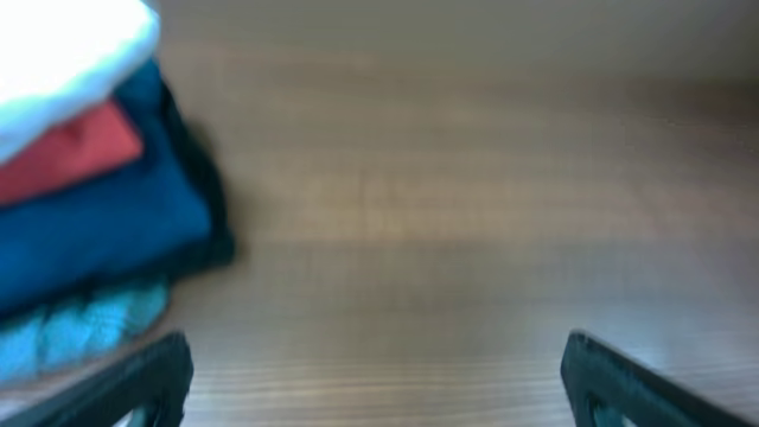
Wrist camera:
For the fingers to point straight at the cloth at <88, 146>, how much horizontal and vertical travel is needed?
Left: 181 millimetres, then up: 6 millimetres.
How far to go forward till I'm level with the white fabric at <77, 43>?
188 millimetres.
Where's the white fabric at <77, 43> relative to the claw, left or right?
Left.
how far ahead of the gripper tips is the cloth at <88, 146> along its axis
160 millimetres.
In the wrist camera's image, what's the vertical gap between the white fabric at <77, 43> and the gripper's pointing direction?
Up: 63 millimetres.
